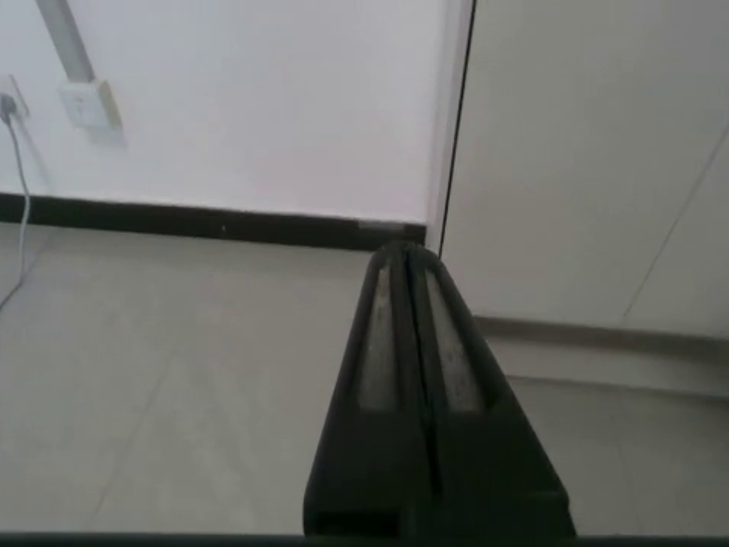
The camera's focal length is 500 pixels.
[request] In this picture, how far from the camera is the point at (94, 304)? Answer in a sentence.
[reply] From the lens, the point at (94, 304) is about 28.5 inches away.
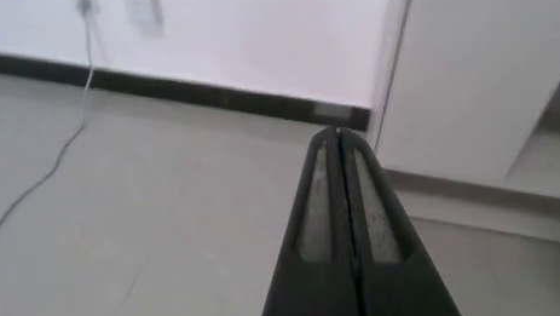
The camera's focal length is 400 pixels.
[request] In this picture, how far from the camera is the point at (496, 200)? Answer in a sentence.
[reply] From the lens, the point at (496, 200) is about 28.6 inches away.
